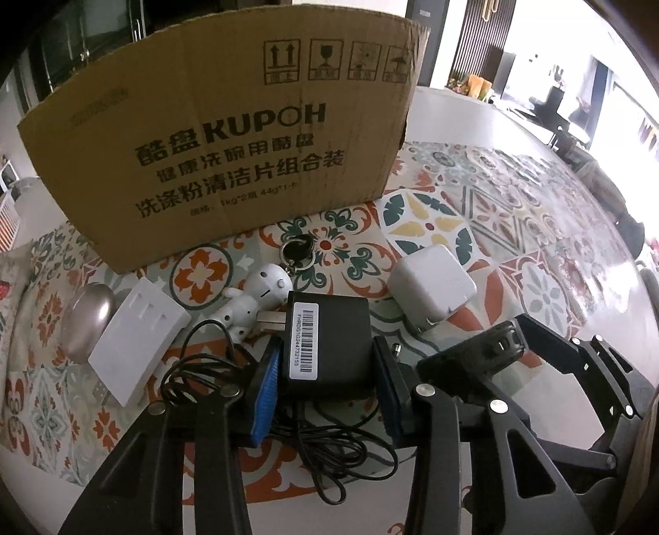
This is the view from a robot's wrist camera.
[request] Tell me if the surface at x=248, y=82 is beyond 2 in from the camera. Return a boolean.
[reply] true
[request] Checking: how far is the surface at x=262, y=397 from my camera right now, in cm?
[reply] roughly 7.7 cm
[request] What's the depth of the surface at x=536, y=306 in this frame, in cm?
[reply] roughly 16.3 cm
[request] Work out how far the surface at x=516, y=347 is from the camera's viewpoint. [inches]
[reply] roughly 4.1 in
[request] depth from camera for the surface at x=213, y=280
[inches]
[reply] roughly 6.2 in
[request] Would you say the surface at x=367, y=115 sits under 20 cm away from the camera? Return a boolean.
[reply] true
